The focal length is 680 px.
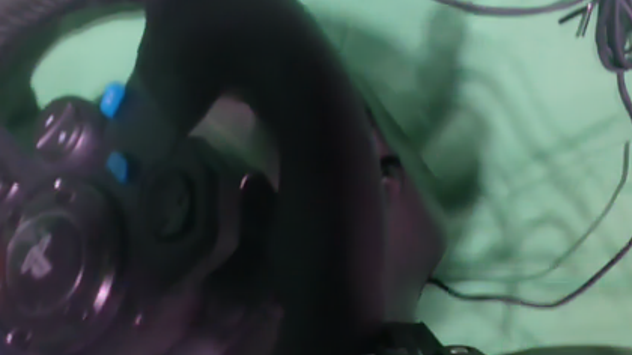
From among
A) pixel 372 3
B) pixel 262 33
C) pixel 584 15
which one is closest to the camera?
pixel 262 33

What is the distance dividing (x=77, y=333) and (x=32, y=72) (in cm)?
18.9

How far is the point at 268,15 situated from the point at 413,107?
0.211 metres

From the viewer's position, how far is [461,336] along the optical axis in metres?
0.516

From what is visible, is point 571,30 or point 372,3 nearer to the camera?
point 372,3

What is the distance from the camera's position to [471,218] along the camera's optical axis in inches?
18.81

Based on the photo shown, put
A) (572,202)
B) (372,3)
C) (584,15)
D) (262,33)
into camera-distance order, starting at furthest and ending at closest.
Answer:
1. (572,202)
2. (584,15)
3. (372,3)
4. (262,33)

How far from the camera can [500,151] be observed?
461mm

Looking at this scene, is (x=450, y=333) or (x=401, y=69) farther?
(x=450, y=333)

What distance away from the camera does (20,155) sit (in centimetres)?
28.0

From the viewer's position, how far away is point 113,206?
256 mm

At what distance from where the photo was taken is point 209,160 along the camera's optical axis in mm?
249

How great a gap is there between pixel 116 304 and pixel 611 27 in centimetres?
34.5

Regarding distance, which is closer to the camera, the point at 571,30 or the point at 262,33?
the point at 262,33

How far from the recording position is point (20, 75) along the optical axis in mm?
365

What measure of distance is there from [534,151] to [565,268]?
102 mm

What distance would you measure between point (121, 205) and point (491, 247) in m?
0.309

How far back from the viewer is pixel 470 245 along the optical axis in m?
0.486

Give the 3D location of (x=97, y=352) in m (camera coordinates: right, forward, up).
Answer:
(-0.081, 0.250, -0.065)

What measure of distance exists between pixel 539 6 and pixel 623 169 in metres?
0.138

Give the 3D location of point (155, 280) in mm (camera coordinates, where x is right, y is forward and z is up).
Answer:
(-59, 249, -38)

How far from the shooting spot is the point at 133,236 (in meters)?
0.253

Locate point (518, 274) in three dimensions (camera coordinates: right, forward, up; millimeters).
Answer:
(147, 503, -71)
